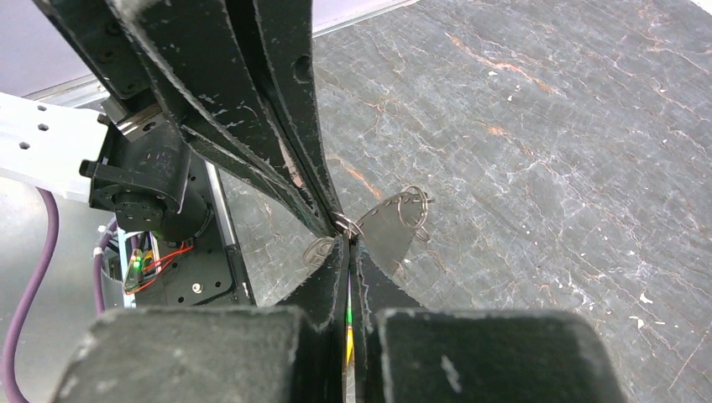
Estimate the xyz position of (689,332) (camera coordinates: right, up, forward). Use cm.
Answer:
(30.5, -11.7, 32.7)

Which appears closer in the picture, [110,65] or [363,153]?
[110,65]

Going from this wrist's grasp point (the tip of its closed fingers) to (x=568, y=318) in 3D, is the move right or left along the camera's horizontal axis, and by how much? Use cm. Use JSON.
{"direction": "right", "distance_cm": 2.2}

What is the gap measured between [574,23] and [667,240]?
330mm

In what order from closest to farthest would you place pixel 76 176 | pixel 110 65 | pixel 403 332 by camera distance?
pixel 403 332 → pixel 110 65 → pixel 76 176

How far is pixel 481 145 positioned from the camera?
0.435m

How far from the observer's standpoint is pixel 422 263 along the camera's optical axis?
1.233 ft

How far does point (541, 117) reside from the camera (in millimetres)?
446

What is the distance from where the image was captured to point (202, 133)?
0.479 feet

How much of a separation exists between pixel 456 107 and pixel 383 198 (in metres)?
0.161

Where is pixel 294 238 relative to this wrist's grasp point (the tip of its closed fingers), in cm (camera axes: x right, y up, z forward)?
(-6.4, -2.2, 25.1)

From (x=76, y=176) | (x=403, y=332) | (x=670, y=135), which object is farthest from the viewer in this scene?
(x=670, y=135)

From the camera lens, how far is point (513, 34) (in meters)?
0.514

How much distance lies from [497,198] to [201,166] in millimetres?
351

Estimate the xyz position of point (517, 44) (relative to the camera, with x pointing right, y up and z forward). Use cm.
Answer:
(22.9, 22.3, 50.6)

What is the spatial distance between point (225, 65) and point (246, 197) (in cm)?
34.7

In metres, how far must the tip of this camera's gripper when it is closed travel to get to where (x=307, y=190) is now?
0.028

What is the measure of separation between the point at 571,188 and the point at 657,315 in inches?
5.64

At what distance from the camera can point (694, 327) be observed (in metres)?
0.329

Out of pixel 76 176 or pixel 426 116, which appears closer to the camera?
pixel 76 176

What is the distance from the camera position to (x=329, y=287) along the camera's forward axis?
3.58 inches

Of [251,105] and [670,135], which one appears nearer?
[251,105]

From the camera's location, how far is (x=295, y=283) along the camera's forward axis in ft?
1.240

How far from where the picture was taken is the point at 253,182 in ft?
0.543

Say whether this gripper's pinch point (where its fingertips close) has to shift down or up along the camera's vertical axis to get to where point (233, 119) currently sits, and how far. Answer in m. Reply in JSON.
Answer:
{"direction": "up", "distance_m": 0.042}

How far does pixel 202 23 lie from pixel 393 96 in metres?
0.419

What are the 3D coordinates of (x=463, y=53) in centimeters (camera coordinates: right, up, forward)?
(15.2, 20.9, 50.5)
